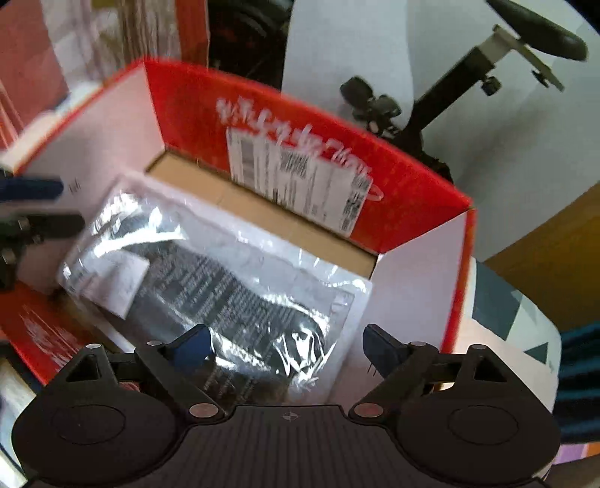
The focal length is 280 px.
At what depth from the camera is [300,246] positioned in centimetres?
26.4

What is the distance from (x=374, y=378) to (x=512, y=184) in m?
0.705

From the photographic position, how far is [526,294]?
16.74 inches

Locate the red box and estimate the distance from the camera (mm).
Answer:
(412, 195), 186 mm

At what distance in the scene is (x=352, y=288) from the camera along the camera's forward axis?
218 mm

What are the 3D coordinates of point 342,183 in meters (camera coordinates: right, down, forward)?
(0.042, -0.061, 0.210)

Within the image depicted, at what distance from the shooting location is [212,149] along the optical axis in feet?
0.808

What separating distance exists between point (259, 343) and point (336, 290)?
7.2cm

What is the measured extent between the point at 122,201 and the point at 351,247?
22.5 cm

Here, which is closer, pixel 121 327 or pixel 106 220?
pixel 121 327

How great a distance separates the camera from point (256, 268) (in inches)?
8.55

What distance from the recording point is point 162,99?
21.3cm

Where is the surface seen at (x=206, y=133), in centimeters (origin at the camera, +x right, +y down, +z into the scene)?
(-7.5, -11.8, 23.1)

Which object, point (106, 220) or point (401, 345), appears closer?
point (401, 345)

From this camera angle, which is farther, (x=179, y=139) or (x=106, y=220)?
(x=179, y=139)

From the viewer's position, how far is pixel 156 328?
7.26 inches

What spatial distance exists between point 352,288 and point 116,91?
0.869ft

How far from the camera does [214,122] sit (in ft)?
0.707
